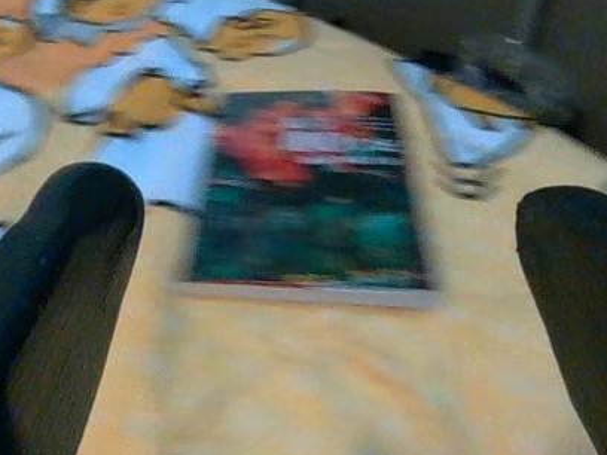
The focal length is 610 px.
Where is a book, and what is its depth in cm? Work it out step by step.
Position in the image: (311, 185)
Opposite edges: (206, 185), (409, 192)
Size in the image = √((409 - 206)² + (192 - 185)²) = 203 px
Actual size ≈ 13.1 cm
Distance = focal length · actual size / size in the image = 610 · 13.1 / 203 = 39.4 cm
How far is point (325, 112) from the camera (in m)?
0.459
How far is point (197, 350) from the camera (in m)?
0.291
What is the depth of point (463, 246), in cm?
36.2
